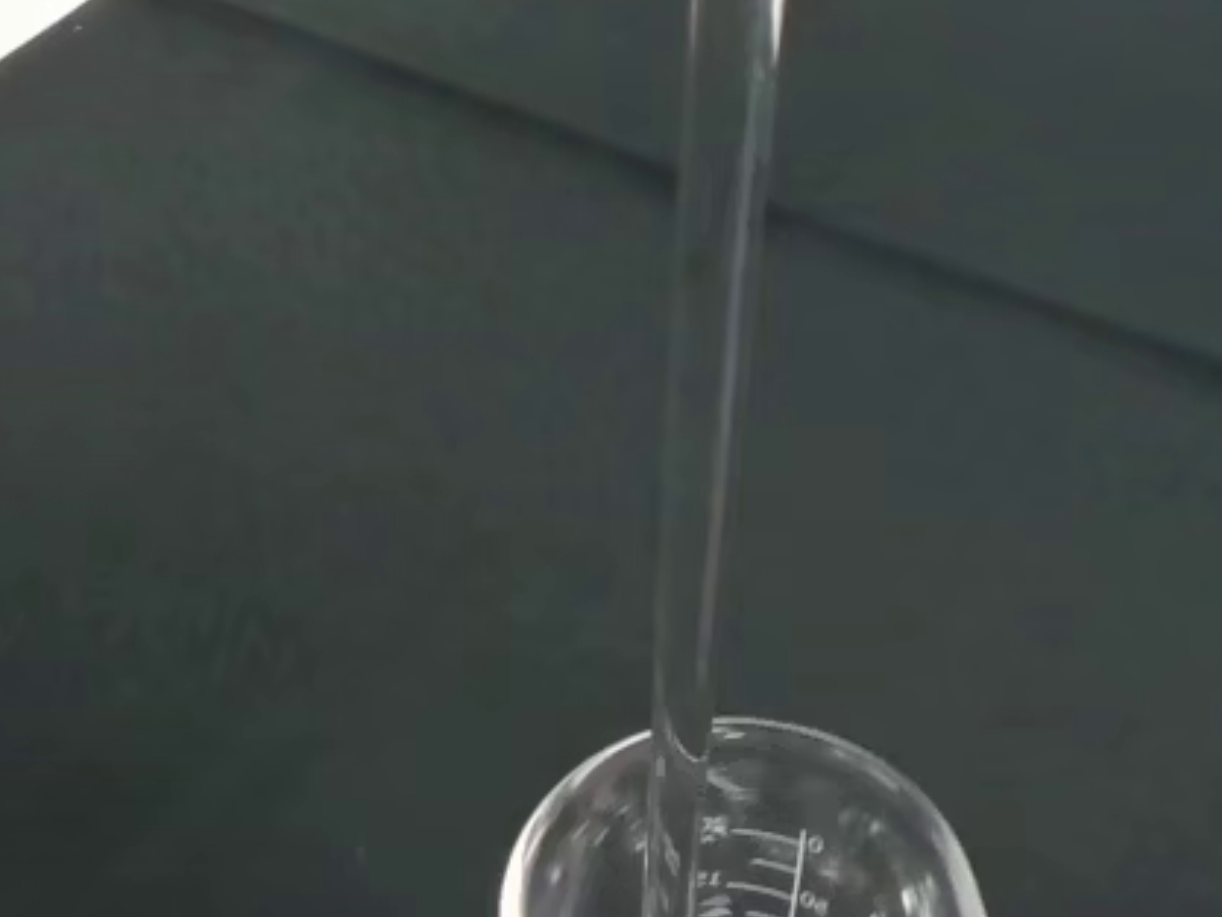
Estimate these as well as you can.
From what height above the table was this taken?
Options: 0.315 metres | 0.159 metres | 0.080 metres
0.315 metres
